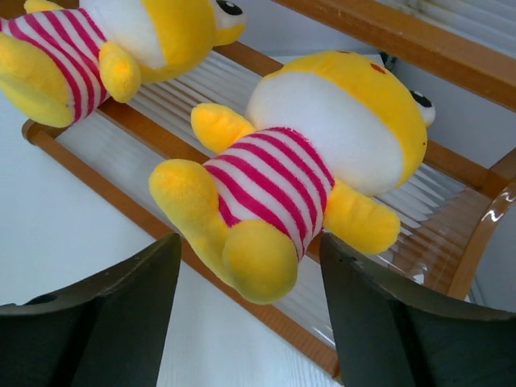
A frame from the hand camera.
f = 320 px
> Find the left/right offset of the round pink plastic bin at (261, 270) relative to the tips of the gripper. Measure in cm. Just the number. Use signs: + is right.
Not visible
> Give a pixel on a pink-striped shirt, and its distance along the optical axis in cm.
(314, 153), 17.2 cm
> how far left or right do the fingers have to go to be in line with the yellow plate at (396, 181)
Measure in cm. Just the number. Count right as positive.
Yellow plate not visible
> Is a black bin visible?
No
